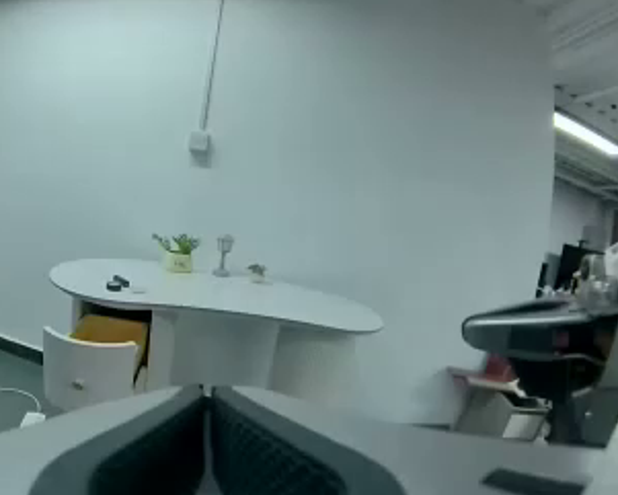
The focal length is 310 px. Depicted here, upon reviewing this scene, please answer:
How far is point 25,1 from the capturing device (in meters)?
1.008

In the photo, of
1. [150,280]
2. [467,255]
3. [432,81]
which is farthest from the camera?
[467,255]

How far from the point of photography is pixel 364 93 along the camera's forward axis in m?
1.456

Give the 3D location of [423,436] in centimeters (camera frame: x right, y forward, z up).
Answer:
(3.3, 8.0, -5.0)

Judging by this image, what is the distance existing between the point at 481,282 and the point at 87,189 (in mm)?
2119

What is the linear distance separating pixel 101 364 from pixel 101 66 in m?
1.458

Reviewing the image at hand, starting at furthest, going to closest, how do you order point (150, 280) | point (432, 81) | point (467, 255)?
point (467, 255), point (432, 81), point (150, 280)

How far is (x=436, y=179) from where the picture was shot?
5.172ft

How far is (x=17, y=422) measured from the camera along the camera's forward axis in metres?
0.857

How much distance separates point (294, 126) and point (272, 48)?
41.2cm

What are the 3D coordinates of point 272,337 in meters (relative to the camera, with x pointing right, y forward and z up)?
(-0.160, 1.438, -0.425)

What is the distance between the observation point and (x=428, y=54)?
1504mm

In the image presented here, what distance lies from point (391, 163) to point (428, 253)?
48.1 cm

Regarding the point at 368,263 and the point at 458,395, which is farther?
the point at 458,395

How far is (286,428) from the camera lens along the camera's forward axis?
0.082 m

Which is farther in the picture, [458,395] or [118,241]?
[458,395]

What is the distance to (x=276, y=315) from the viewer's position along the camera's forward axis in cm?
97.6

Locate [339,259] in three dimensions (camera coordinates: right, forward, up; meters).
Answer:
(0.147, 1.518, -0.058)

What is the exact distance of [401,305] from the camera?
5.294 feet

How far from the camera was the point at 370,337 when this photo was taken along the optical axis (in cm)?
160.1

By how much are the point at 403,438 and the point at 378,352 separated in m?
1.655

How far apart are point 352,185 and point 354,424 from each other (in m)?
1.456
